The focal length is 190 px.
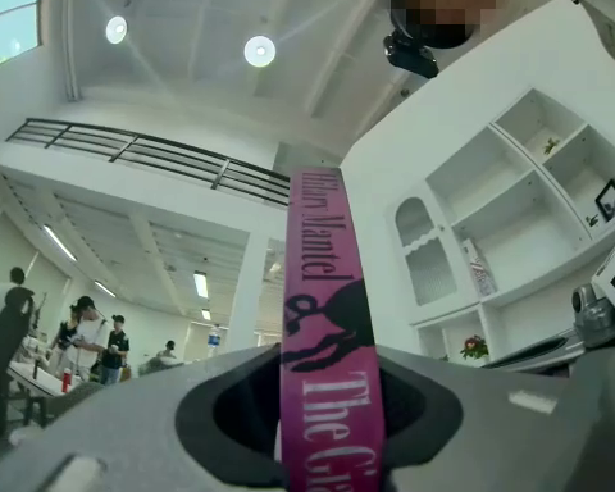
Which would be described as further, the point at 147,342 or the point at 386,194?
the point at 147,342

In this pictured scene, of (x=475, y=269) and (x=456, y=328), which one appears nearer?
(x=475, y=269)

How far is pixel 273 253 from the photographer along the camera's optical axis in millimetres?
2558

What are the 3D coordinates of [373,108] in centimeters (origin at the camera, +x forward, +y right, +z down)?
(346.9, 137.7, -293.1)

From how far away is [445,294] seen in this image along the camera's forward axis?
1.982ft

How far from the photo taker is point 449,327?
0.68 metres

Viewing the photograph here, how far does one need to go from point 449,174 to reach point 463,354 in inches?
32.37

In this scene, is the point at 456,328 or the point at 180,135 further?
the point at 180,135

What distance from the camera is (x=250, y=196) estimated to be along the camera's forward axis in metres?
2.50

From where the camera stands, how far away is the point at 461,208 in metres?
0.85

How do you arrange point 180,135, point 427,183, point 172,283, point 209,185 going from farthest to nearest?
point 172,283, point 180,135, point 209,185, point 427,183

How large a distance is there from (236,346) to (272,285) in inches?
82.15

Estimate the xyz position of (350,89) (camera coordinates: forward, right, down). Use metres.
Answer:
(3.206, 0.839, -3.158)

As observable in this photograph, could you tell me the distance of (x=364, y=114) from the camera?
11.805ft

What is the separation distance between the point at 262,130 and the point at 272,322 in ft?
16.51

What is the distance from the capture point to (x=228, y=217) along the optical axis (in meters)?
1.98

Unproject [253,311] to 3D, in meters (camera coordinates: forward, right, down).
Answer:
(1.584, -0.472, 0.569)

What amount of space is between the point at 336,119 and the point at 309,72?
114.1 cm

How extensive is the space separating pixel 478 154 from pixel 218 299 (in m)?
4.61

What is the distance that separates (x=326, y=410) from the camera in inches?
2.21

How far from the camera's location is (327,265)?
0.09 meters

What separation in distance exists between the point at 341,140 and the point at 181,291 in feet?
16.12

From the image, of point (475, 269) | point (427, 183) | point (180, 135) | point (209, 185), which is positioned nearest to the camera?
point (475, 269)
